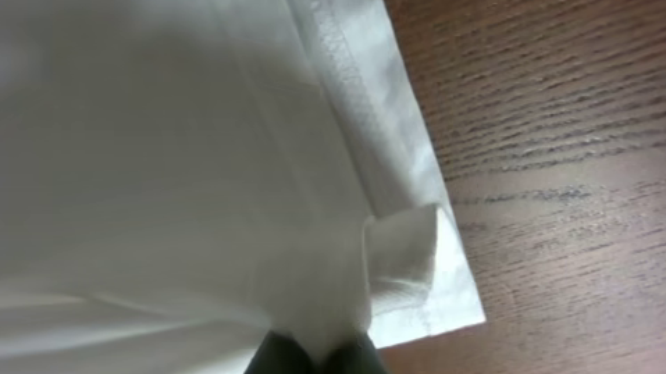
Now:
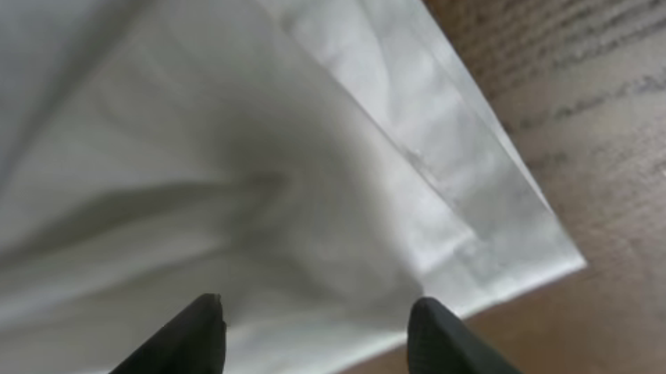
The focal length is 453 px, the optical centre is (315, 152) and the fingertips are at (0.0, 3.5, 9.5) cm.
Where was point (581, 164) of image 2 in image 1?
[493, 234]
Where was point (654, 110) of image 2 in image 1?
[539, 211]
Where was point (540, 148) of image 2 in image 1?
[471, 218]
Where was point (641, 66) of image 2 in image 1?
[537, 183]
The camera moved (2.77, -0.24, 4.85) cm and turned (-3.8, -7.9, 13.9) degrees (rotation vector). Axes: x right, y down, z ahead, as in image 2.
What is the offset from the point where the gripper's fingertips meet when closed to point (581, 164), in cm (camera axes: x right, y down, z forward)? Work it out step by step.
In image 1: (493, 234)
Lens distortion: small
Without the rotation = (493, 234) rotated by (3.8, 7.9, -13.9) degrees = (580, 153)
Parallax in y = 153 - 164 = -11 px
Pixels from centre = 153 - 152 = 1 px
Depth = (focal length × move down - pixels from centre × move ahead) / parallax = (453 × (-0.24) - 1 × 4.85) / (-11) = (-108.72 - 4.85) / (-11) = -113.57 / (-11) = 10.3 cm
Right of the camera = (x - centre x) × depth / focal length = (581 - 315) × 10.3 / 453 = 6.0 cm
Down from the camera = (y - centre y) × depth / focal length = (164 - 152) × 10.3 / 453 = 0.3 cm
From the fingertips = (right, down, depth) - fingertips = (6.0, 0.3, 10.3) - (0.0, 3.5, 9.5) = (6.0, -3.2, 0.8) cm
Would the fingertips close on that exact spot? no
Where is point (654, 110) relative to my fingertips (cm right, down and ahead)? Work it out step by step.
In image 1: (539, 211)
Lens distortion: small, but the shift is too small to rely on once the turn is undone
Depth ≈ 9.2 cm
Right of the camera = (x - centre x) × depth / focal length = (654 - 315) × 9.2 / 453 = 6.9 cm
Down from the camera = (y - centre y) × depth / focal length = (110 - 152) × 9.2 / 453 = -0.9 cm
From the fingertips = (right, down, depth) - fingertips = (6.9, -0.9, 9.2) - (0.0, 3.5, 9.5) = (6.9, -4.4, -0.3) cm
Would the fingertips close on that exact spot? no
